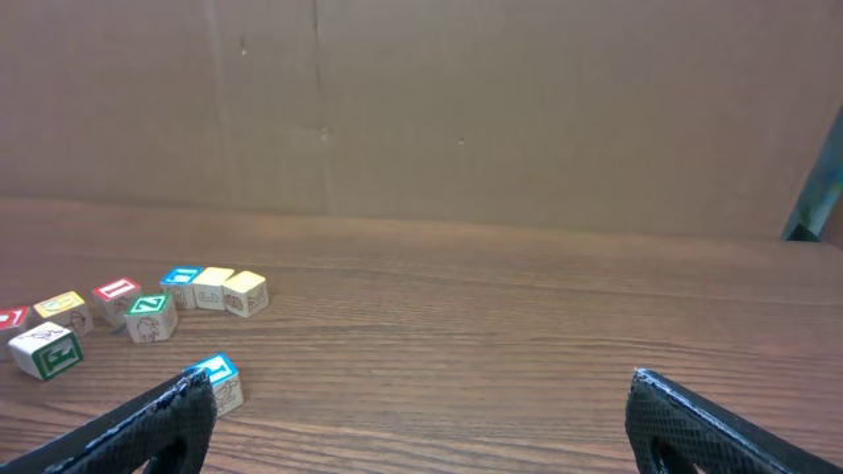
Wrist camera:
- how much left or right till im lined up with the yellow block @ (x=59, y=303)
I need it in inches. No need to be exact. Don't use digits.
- Twelve inches left.
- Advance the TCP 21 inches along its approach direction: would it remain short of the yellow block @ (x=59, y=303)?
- No.
